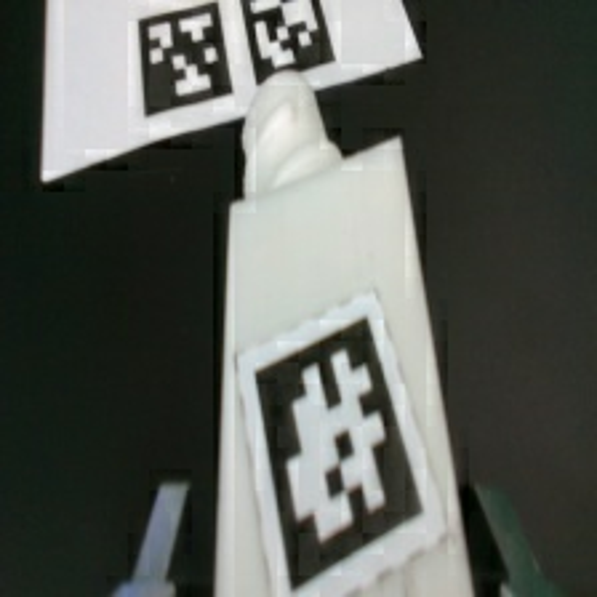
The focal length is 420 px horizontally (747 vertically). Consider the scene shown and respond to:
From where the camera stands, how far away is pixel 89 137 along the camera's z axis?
22.4 cm

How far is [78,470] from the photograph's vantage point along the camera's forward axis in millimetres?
167

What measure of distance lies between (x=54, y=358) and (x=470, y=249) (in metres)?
0.19

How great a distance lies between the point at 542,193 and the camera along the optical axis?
22.0 centimetres

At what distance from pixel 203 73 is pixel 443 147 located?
0.448 ft

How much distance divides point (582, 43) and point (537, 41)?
0.095 feet

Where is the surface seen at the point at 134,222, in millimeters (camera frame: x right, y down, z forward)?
(-82, -20, 207)

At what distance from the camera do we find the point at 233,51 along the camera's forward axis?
24.9 centimetres

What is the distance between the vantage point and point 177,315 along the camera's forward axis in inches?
7.51

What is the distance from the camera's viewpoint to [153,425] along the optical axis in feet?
0.57

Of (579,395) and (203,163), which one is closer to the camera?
(579,395)

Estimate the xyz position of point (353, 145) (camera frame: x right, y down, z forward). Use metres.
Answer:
(0.027, -0.045, 0.227)

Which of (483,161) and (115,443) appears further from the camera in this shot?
(483,161)

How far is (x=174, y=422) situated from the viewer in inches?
6.87

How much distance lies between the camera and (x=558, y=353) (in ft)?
0.62

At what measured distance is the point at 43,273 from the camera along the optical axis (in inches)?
7.71

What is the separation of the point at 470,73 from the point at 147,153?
184 millimetres

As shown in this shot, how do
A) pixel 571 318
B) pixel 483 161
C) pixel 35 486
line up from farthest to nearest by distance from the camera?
pixel 483 161, pixel 571 318, pixel 35 486

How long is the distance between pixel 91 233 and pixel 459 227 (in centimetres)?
18.0

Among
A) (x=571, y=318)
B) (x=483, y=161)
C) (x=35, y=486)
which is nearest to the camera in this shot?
(x=35, y=486)

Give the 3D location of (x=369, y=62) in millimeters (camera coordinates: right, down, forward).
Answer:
(39, -77, 249)

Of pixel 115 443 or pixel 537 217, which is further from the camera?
pixel 537 217

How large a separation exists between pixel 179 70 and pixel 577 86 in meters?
0.23
